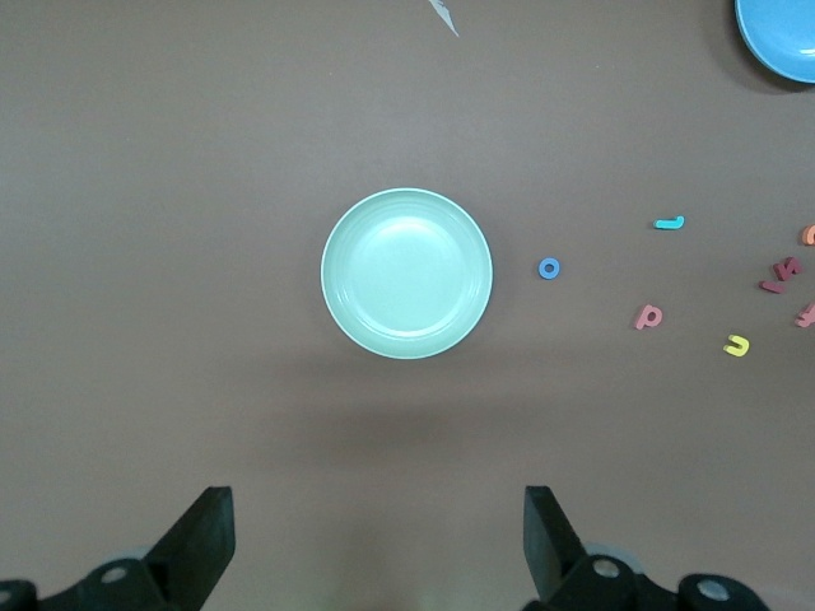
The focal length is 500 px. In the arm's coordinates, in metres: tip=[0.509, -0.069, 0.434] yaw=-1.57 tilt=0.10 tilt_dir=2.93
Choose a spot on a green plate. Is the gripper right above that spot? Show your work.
Green plate: pixel (405, 273)
Spot straight below the gripper: (410, 296)
Error right in the picture ≈ -0.005 m
Error up in the picture ≈ 0.028 m
Picture right, in the arm's axes = (cos(yaw), sin(yaw)) = (cos(-1.57), sin(-1.57)) = (0.001, -1.000)
Picture up, in the arm's axes = (-sin(yaw), cos(yaw)) = (1.000, 0.001)
Move = error right · picture right + error up · picture up = -0.005 · (0.001, -1.000) + 0.028 · (1.000, 0.001) = (0.028, 0.005) m
Goal = tip + move = (0.509, -0.069) + (0.028, 0.005) = (0.537, -0.064) m
Distance to move = √(0.028² + 0.005²) = 0.028 m
Lined up (within 0.02 m)? 0.028 ≥ 0.02, so no
